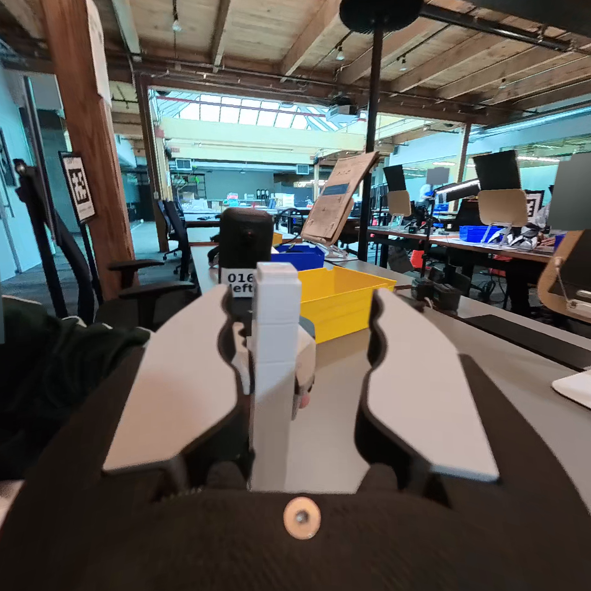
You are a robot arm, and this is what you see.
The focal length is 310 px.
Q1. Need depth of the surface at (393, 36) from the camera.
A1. The camera is 4.569 m from the surface at (393, 36).

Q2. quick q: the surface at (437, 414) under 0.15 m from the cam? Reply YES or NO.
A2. YES

